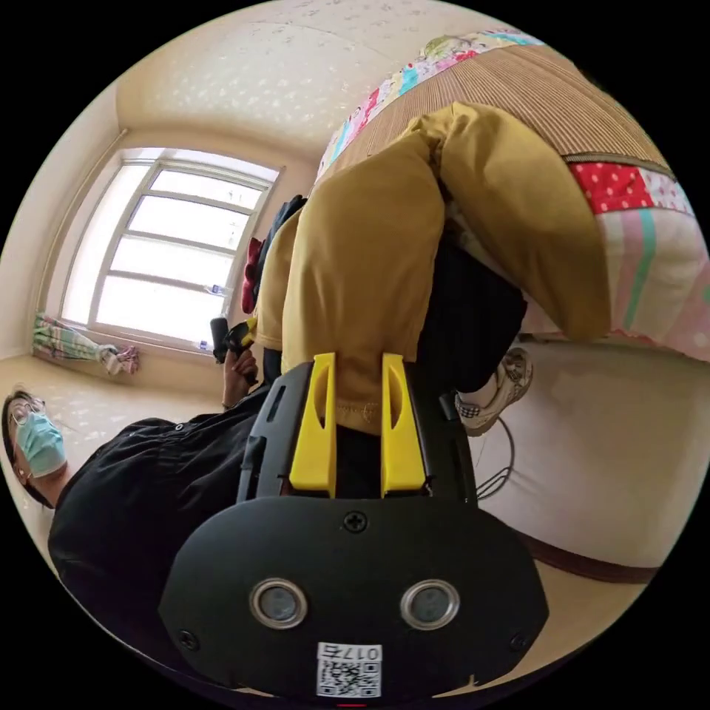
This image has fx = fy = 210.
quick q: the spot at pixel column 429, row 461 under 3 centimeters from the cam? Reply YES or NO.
NO.
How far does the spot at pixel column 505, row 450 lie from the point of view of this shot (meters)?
I'd say 0.625 meters.
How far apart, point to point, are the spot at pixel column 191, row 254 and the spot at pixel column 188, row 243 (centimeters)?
They're about 11.9 centimeters apart.
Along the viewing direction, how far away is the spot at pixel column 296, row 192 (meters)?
I'd say 1.514 meters.
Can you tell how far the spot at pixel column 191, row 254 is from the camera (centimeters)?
It's about 140.8 centimeters away.
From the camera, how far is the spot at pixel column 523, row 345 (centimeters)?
62.5 centimeters, roughly.
